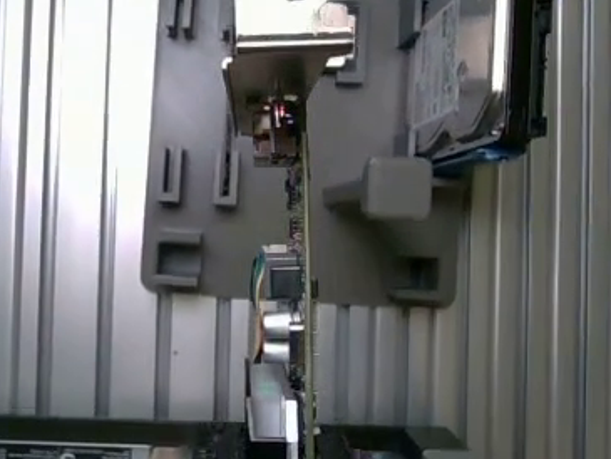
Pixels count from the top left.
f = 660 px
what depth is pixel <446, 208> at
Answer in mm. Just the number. 452
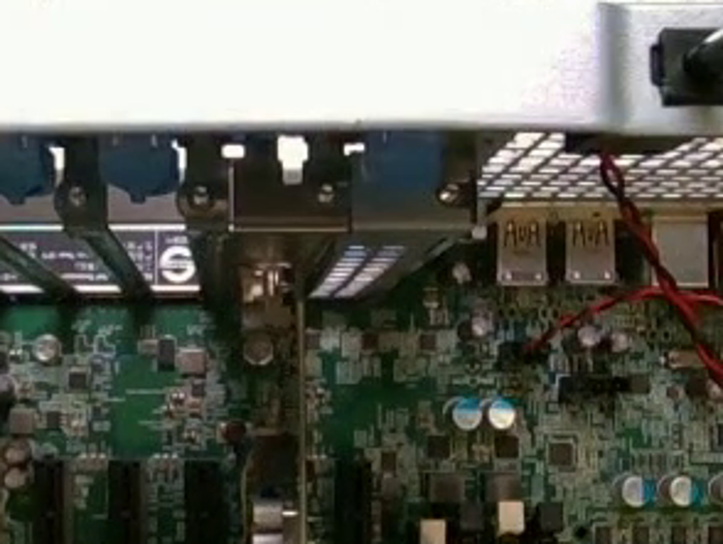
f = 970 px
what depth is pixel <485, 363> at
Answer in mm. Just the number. 274
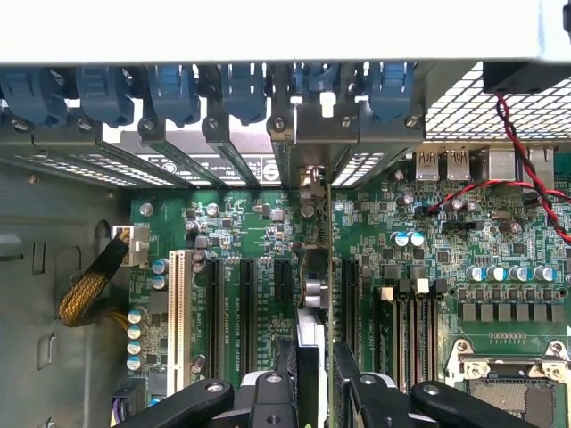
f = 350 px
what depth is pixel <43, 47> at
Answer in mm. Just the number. 67
